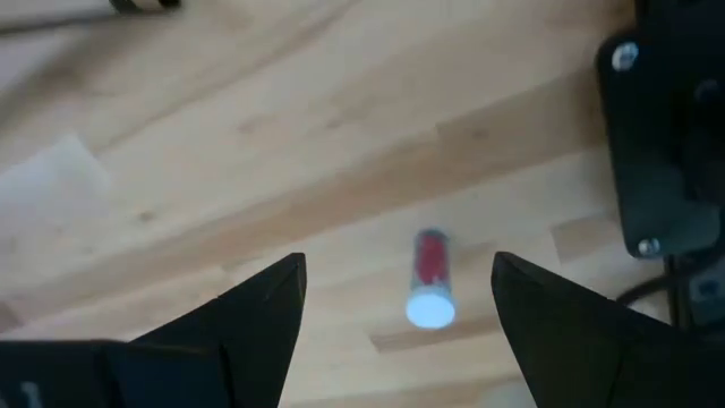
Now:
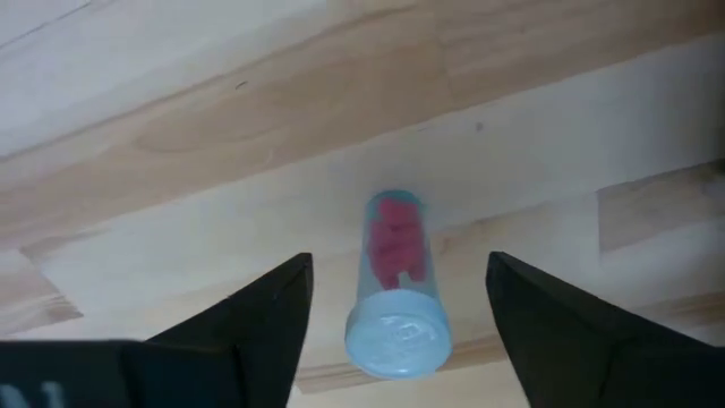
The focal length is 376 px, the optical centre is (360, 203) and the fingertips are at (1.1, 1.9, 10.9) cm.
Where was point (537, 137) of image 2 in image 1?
[510, 199]
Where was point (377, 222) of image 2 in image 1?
[421, 250]
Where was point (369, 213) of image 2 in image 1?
[416, 242]
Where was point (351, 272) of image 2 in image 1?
[408, 277]
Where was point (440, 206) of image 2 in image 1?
[458, 236]
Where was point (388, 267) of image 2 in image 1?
[426, 272]
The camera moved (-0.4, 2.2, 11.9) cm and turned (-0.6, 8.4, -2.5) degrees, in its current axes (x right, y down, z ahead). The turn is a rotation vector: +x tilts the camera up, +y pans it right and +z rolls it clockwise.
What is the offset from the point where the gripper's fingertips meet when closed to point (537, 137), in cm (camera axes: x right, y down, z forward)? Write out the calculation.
In image 1: (510, 199)
Lens distortion: small
Without the rotation = (510, 199) rotated by (0.6, -8.4, 2.5) degrees = (449, 200)
Shift in x = 449 − 537 = -88 px
Pixels from centre = 449 − 360 = 89 px
Depth = (focal length × move right − pixels from centre × move ahead) / shift = (376 × (-0.4) − 89 × 11.9) / (-88) = (-150.4 − 1059.1) / (-88) = -1209.5 / (-88) = 13.7 cm
Right of the camera = (x − centre x) × depth / focal length = (537 − 360) × 13.7 / 376 = 6.4 cm
Down from the camera = (y − centre y) × depth / focal length = (137 − 203) × 13.7 / 376 = -2.4 cm
Offset = (right, down, depth) − fingertips = (6.4, -2.4, 13.7) − (1.1, 1.9, 10.9) = (5.3, -4.3, 2.8) cm
Would closing now pinch that exact spot? no
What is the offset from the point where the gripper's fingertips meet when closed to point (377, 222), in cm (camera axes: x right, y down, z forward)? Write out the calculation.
In image 1: (421, 250)
Lens distortion: small
Without the rotation = (421, 250) rotated by (0.6, -8.4, 2.5) degrees = (363, 247)
Shift in y = 247 − 222 = 25 px
Pixels from centre = 247 − 203 = 44 px
Depth = (focal length × move down − pixels from centre × move ahead) / shift = (376 × 2.2 − 44 × 11.9) / 25 = (827.2 − 523.6) / 25 = 303.6 / 25 = 12.1 cm
Right of the camera = (x − centre x) × depth / focal length = (377 − 360) × 12.1 / 376 = 0.5 cm
Down from the camera = (y − centre y) × depth / focal length = (222 − 203) × 12.1 / 376 = 0.6 cm
Offset = (right, down, depth) − fingertips = (0.5, 0.6, 12.1) − (1.1, 1.9, 10.9) = (-0.6, -1.3, 1.2) cm
Would closing now pinch that exact spot? no
